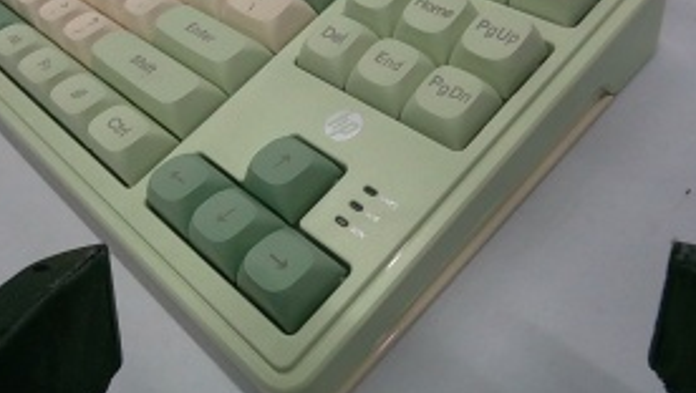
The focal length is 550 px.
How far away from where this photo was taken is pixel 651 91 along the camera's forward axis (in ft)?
0.533

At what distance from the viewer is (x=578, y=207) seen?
144 mm

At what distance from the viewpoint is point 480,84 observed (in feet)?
0.427

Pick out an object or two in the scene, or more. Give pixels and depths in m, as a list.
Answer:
- keyboard [303,112]: 0.146 m

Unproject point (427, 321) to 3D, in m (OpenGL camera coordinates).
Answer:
(0.019, -0.030, -0.133)

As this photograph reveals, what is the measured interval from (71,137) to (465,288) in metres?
0.119

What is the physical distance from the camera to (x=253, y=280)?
0.114 meters

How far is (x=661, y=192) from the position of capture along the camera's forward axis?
0.469 ft

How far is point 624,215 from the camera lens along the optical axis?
14.1 cm

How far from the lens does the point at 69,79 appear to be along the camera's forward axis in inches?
6.48

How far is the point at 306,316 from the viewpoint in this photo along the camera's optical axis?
11.4 cm

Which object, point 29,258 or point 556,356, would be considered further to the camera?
point 29,258

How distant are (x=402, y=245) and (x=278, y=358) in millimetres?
36

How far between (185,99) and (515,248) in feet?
0.316

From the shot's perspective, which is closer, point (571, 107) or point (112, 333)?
point (112, 333)

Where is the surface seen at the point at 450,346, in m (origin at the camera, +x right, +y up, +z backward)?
(0.024, -0.035, -0.128)

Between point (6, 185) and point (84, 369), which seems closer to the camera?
point (84, 369)

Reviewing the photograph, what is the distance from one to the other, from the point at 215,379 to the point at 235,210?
0.043 metres
